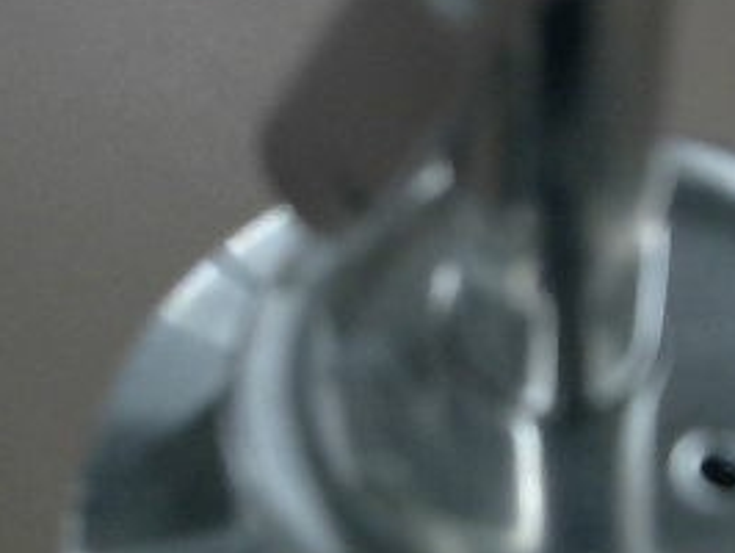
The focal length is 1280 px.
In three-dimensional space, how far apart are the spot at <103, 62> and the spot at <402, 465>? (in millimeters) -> About 297 mm.
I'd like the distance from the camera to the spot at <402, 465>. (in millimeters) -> About 133 mm.
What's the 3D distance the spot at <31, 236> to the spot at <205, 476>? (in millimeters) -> About 211 mm.
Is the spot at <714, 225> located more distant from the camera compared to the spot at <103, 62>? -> No.
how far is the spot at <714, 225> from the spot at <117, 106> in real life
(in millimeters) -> About 262 mm.
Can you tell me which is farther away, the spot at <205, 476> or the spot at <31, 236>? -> The spot at <31, 236>.
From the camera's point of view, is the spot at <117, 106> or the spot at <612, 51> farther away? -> The spot at <117, 106>.
